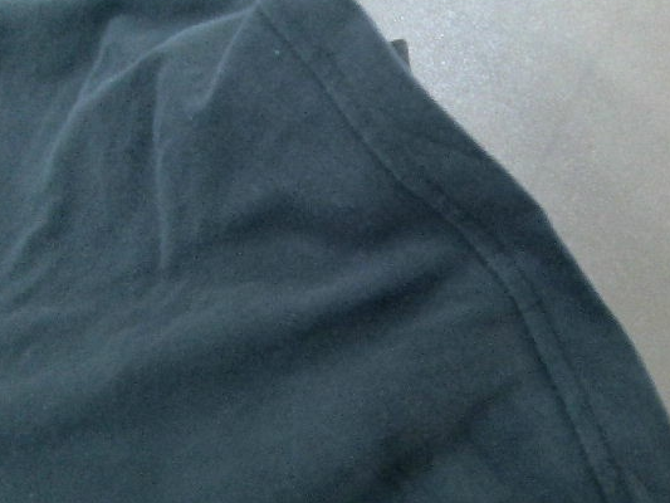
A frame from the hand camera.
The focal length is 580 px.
Q1. How far does the camera sit from pixel (572, 145), in inches?
A1. Around 7.0 in

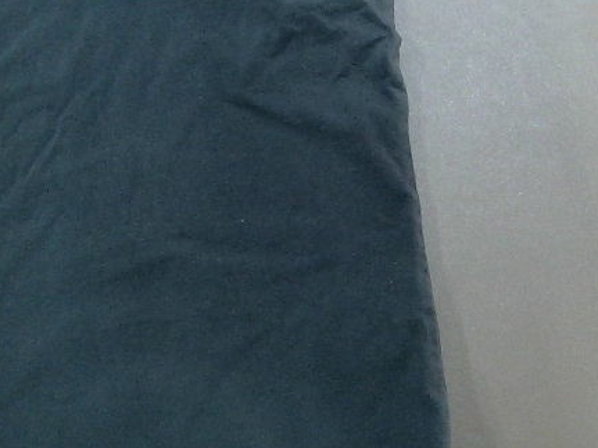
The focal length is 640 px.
Q2. How far does the camera sit from pixel (543, 100), in inches?
A2. Around 11.9 in

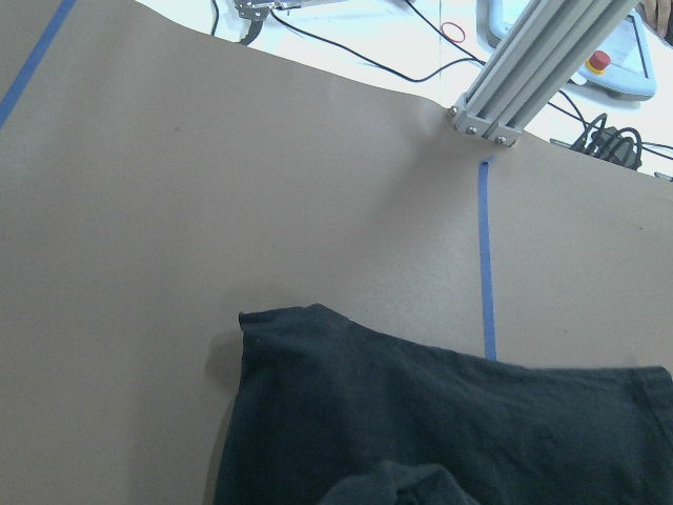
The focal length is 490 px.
Q3. How far does the camera sit from pixel (40, 275), in inches?
A3. Around 12.3 in

